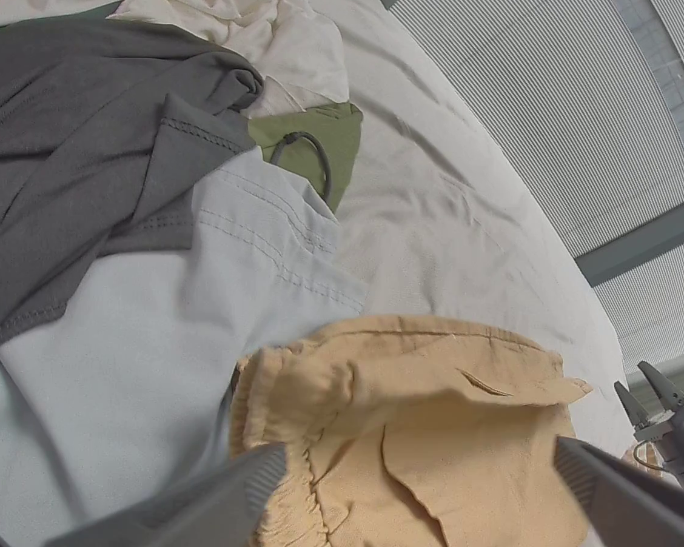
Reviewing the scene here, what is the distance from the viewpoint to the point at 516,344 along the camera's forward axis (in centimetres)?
33.0

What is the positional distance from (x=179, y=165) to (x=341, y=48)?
0.242m

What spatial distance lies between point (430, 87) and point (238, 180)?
2.197ft

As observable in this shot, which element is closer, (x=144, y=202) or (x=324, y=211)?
(x=144, y=202)

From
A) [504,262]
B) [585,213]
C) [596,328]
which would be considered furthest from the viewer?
[585,213]

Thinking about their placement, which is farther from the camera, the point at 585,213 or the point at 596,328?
the point at 585,213

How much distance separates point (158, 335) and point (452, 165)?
46.9cm

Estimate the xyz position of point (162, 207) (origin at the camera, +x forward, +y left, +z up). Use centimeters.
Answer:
(13.3, 8.0, 2.9)

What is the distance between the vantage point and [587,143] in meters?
0.929

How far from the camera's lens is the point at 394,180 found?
0.333 metres

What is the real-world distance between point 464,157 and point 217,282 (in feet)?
1.766

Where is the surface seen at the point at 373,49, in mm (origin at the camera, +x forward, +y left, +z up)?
(491, -38, 398)

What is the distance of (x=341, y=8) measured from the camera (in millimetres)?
514

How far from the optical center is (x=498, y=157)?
2.686 ft

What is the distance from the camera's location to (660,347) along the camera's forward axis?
3.732 feet

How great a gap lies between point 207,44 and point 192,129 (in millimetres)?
89

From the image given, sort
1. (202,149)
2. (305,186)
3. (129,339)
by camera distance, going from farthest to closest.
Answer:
(305,186) → (202,149) → (129,339)

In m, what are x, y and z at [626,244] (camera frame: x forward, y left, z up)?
(1.013, -1.227, 0.148)

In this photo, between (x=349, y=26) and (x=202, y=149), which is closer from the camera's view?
(x=202, y=149)

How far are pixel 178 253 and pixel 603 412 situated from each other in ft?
2.640

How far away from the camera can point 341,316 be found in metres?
0.199

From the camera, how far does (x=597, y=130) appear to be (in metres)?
0.880

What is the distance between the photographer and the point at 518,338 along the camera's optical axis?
13.28 inches
